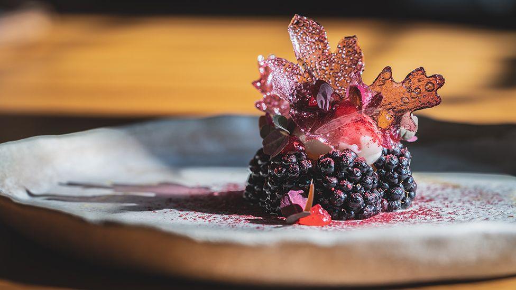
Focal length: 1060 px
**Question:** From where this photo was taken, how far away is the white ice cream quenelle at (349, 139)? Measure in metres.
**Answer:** around 0.371 metres

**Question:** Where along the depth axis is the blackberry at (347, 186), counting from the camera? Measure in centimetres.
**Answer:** around 36.0 centimetres

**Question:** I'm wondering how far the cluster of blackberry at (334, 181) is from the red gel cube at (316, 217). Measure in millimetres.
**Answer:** around 15 millimetres

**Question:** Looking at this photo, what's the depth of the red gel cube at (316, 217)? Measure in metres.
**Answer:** around 0.353 metres

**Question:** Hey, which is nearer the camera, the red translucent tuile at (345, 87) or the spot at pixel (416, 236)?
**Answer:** the spot at pixel (416, 236)

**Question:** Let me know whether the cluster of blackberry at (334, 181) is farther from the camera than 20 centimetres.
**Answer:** yes

